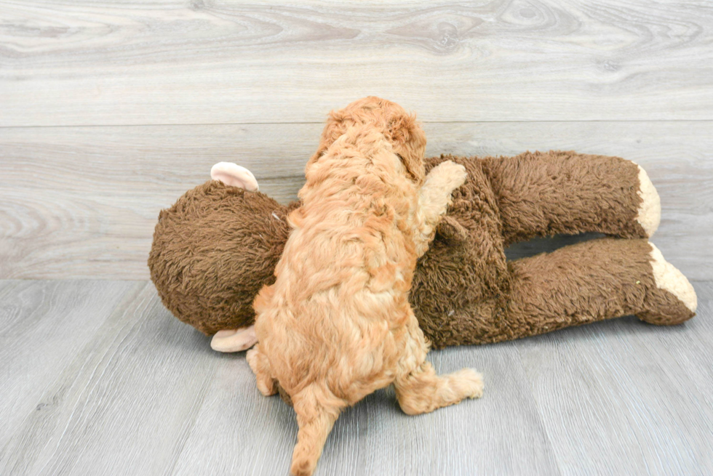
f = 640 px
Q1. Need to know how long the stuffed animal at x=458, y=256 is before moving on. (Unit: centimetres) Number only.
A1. 43.0

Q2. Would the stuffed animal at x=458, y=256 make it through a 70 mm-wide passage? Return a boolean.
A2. False

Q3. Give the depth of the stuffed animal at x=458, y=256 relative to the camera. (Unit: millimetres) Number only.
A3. 524

